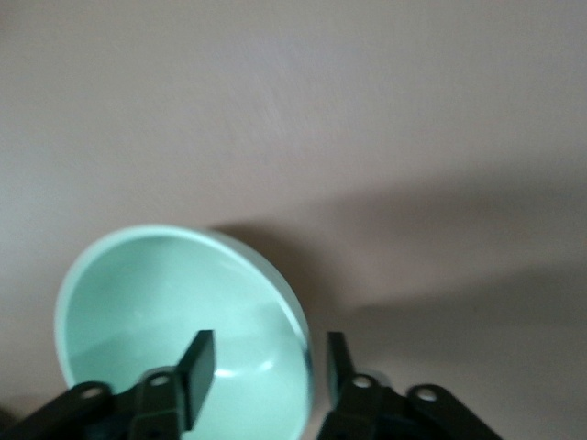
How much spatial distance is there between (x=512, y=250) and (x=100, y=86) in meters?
0.249

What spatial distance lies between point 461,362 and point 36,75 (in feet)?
1.008

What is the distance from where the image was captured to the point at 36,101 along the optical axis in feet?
0.745

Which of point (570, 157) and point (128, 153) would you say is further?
point (128, 153)

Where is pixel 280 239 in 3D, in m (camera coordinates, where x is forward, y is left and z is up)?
(0.203, 0.009, -0.010)

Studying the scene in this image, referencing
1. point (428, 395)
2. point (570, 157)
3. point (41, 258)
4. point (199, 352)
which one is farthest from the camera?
point (41, 258)

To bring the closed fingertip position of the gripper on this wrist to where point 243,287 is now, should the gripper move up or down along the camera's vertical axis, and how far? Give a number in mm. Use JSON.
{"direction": "up", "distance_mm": 23}

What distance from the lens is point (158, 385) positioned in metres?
0.112

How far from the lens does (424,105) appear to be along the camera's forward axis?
172 mm

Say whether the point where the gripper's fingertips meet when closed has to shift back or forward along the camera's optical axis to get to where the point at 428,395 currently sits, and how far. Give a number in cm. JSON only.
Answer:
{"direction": "back", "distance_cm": 6.0}

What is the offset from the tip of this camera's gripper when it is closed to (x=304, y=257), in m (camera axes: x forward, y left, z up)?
(0.037, -0.015, 0.040)

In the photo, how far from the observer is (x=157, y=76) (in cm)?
20.4

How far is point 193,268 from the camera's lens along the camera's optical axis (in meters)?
0.202

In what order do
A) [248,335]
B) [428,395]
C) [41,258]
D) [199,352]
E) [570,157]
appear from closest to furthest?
[428,395], [199,352], [570,157], [248,335], [41,258]

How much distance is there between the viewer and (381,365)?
20.1 centimetres

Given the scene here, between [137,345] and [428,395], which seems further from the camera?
[137,345]

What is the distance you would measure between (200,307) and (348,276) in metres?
0.088

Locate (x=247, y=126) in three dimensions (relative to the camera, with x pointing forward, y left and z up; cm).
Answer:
(19.6, 2.7, 5.3)

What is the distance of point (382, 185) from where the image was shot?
0.603 feet

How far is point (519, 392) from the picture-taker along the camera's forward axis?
0.185m

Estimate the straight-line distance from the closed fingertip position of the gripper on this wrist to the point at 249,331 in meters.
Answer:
0.044

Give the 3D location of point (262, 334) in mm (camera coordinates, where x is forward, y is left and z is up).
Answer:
(202, 19, -64)

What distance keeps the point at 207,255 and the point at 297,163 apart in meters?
0.071

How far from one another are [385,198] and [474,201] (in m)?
0.043

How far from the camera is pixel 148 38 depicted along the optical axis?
20.1cm

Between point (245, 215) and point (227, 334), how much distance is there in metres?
0.070

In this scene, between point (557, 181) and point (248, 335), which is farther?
point (248, 335)
